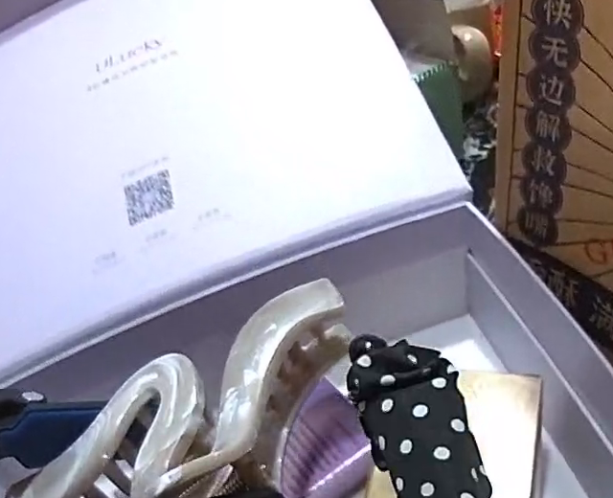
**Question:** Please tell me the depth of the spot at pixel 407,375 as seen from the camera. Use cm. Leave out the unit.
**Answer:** 12.6

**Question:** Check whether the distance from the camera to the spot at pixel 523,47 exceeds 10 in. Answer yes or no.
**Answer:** No.

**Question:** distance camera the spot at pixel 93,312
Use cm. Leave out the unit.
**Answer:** 20.3

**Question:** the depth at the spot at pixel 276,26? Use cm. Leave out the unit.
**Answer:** 25.5

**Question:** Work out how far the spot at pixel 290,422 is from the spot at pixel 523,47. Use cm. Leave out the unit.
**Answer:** 12.2

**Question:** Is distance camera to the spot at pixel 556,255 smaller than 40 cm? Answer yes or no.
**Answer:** Yes.

